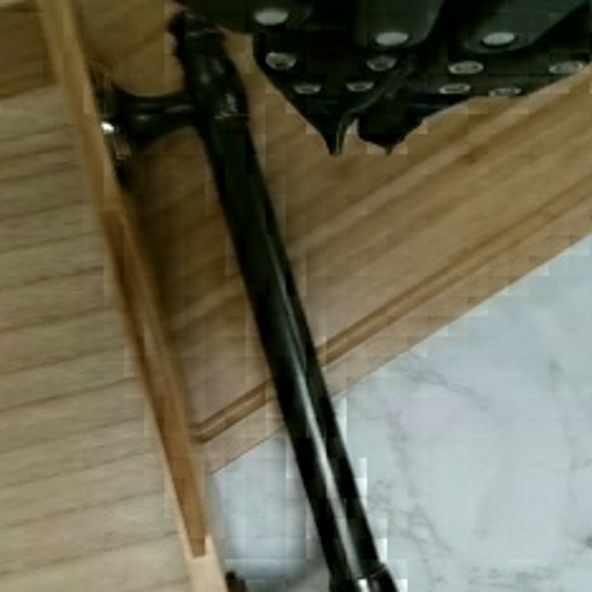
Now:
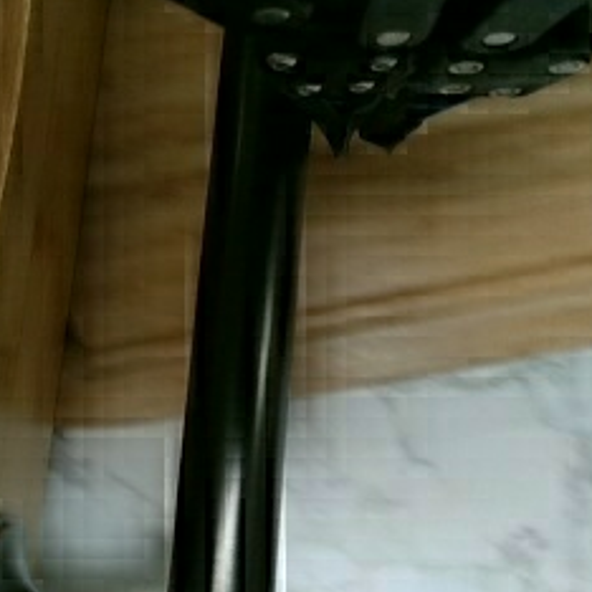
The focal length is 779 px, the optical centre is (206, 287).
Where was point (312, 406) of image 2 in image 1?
[243, 461]
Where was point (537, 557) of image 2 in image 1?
[394, 494]
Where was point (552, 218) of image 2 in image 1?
[330, 308]
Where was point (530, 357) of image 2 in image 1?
[349, 387]
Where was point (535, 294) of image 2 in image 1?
[337, 353]
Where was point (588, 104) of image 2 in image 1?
[325, 236]
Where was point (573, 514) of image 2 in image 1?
[404, 463]
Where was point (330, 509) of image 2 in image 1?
[274, 514]
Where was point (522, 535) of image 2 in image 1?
[381, 485]
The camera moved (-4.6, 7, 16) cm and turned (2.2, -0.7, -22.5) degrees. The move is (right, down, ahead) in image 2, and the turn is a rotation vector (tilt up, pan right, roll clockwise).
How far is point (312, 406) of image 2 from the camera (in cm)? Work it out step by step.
Match in image 1: (243, 461)
Lens distortion: small
Without the rotation = (243, 461) rotated by (-2.2, 0.7, 22.5) degrees = (177, 495)
Shift in x = 177 − 312 = -135 px
Pixels from centre = 177 − 206 = -29 px
Depth = (focal length × move right − pixels from centre × move ahead) ÷ shift = (779 × (-4.6) − (-29) × 16) ÷ (-135) = (-3583.4 − (-464)) ÷ (-135) = -3119.4 ÷ (-135) = 23.1 cm
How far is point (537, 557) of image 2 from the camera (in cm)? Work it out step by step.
Match in image 1: (394, 494)
Lens distortion: small
Without the rotation = (394, 494) rotated by (-2.2, 0.7, 22.5) degrees = (305, 585)
Shift in x = 305 − 537 = -232 px
Pixels from centre = 305 − 206 = 99 px
Depth = (focal length × move right − pixels from centre × move ahead) ÷ shift = (779 × (-4.6) − 99 × 16) ÷ (-232) = (-3583.4 − 1584) ÷ (-232) = -5167.4 ÷ (-232) = 22.3 cm
